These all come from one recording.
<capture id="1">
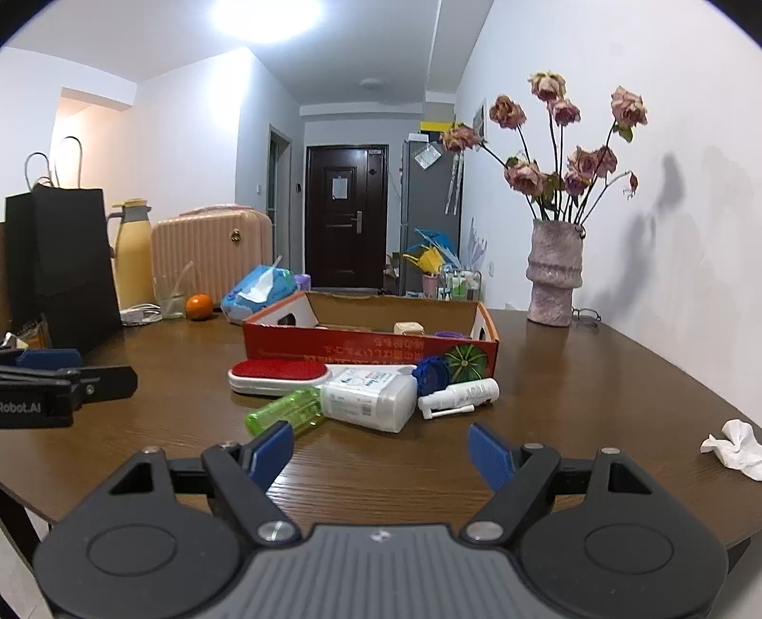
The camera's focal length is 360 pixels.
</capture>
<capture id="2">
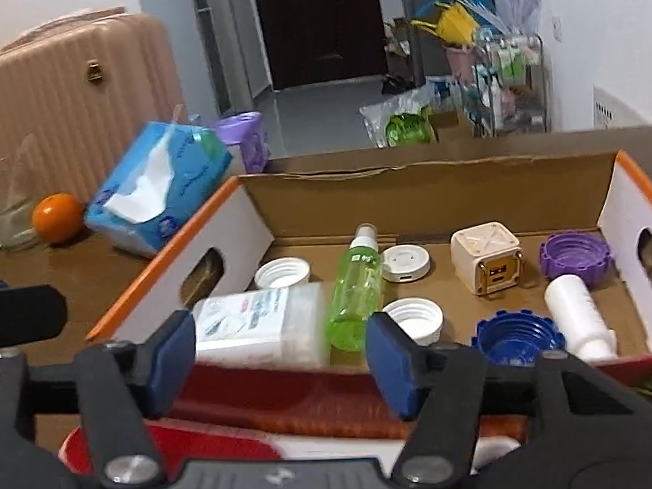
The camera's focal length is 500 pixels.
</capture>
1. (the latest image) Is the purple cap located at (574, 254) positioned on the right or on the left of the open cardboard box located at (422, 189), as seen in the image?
right
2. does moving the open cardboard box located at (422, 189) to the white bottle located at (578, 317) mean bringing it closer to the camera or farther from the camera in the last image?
closer
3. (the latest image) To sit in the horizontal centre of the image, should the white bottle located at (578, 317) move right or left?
left
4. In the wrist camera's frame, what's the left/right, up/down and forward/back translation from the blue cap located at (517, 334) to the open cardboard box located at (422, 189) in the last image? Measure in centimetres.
2.8 centimetres to the left, 9.0 centimetres up and 12.3 centimetres forward
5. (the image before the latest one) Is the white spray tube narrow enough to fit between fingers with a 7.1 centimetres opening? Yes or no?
yes
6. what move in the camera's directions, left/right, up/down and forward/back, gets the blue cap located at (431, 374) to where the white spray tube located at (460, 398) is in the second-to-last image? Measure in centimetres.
3.0 centimetres to the right, 2.5 centimetres down and 1.5 centimetres back
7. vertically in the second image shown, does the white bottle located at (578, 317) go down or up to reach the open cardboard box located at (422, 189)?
up
